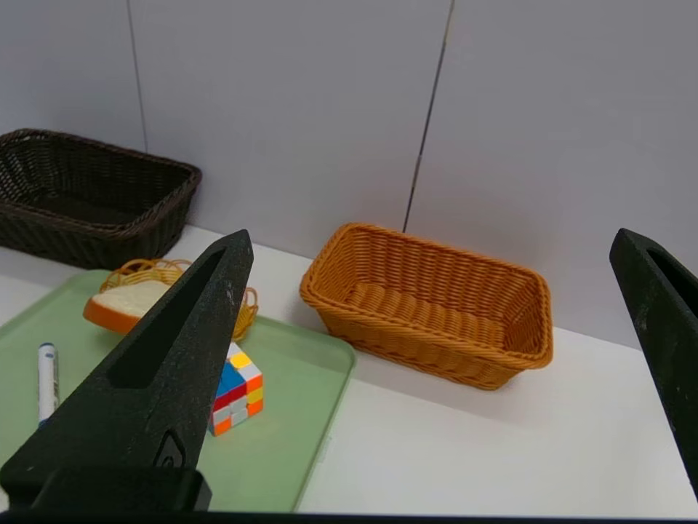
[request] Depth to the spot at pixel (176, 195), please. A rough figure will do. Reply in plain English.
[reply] The spot at pixel (176, 195) lies at roughly 64 centimeters from the camera.
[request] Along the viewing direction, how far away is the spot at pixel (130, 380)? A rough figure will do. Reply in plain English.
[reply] Looking through the camera, the spot at pixel (130, 380) is about 8 centimeters away.
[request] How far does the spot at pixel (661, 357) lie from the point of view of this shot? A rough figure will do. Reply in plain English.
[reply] The spot at pixel (661, 357) lies at roughly 9 centimeters from the camera.
